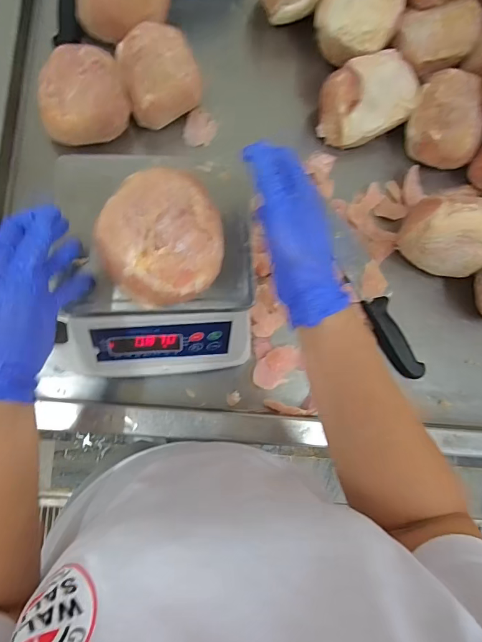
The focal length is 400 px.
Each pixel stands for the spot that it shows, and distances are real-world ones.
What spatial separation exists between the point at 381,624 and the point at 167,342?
1.160ft

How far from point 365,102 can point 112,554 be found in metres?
0.663

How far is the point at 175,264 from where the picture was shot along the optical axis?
0.334 metres

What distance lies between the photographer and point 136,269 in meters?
0.328

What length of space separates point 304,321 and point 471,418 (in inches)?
17.61

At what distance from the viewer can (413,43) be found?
65.4 cm

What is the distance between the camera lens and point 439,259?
0.600 meters

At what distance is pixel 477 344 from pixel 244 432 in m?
0.397

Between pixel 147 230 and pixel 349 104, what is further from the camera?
pixel 349 104

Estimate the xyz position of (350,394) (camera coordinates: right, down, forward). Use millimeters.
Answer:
(85, 60, 315)

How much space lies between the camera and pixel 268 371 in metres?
0.557

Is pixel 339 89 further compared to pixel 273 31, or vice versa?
pixel 273 31

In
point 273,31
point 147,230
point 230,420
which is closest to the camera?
point 147,230

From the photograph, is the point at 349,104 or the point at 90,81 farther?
the point at 349,104

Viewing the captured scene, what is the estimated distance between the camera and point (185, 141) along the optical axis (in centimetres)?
62.1

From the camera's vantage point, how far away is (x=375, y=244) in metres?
0.644

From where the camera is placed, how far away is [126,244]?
1.085 feet

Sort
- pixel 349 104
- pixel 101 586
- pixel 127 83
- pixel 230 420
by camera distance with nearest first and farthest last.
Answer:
pixel 101 586 → pixel 230 420 → pixel 127 83 → pixel 349 104

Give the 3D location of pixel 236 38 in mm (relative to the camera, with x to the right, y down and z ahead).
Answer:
(-14, -499, 745)

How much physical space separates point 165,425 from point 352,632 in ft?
1.130

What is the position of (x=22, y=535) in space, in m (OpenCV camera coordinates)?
(-0.179, 0.176, 0.299)

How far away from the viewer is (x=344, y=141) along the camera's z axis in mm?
654

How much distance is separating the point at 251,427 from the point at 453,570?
27.4 centimetres
